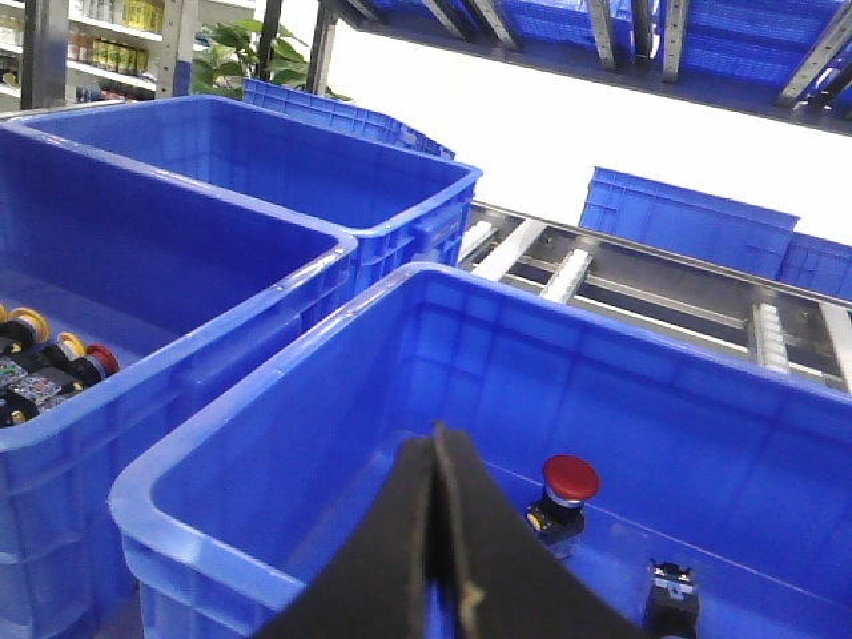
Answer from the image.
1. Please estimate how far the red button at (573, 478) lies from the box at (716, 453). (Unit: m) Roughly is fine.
Approximately 0.11 metres
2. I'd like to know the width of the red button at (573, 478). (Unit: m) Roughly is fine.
Approximately 0.04 metres
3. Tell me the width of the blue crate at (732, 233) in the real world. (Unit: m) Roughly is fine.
Approximately 0.10 metres
